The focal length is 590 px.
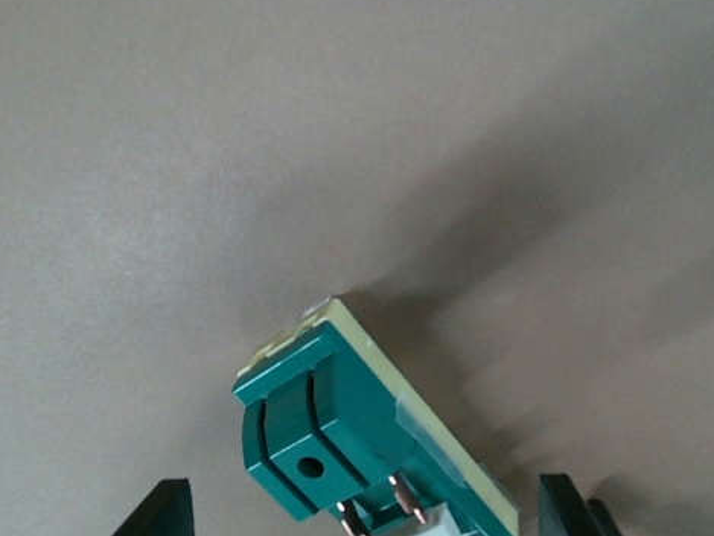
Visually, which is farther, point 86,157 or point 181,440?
point 181,440

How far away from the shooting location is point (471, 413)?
0.724ft

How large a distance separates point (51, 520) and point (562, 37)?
0.303 meters

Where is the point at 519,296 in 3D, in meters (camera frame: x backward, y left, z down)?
(-0.198, -0.056, 0.010)

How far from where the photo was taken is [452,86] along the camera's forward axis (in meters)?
0.176

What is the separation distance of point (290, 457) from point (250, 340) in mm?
57

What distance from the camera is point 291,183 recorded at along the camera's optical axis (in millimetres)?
199

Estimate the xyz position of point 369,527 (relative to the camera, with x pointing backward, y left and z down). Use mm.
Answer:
(-205, -4, 91)

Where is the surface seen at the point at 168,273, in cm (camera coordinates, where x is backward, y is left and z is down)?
(-22.2, 6.9, 0.2)

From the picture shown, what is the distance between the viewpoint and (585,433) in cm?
21.5

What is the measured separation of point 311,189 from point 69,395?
14.4 centimetres

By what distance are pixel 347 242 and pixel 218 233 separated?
0.152 ft

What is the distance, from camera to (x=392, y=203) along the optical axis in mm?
195

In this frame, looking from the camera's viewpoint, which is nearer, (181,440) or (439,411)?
(439,411)

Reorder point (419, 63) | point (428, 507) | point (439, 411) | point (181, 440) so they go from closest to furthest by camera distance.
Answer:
1. point (419, 63)
2. point (428, 507)
3. point (439, 411)
4. point (181, 440)

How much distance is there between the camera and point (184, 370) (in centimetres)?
23.9

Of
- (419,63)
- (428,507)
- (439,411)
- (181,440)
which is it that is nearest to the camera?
(419,63)

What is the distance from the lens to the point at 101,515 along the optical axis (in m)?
0.282

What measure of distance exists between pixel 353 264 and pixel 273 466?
71 mm

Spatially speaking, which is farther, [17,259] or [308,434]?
[17,259]

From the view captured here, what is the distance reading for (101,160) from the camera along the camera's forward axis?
209 mm

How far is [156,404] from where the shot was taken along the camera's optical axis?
0.248 m
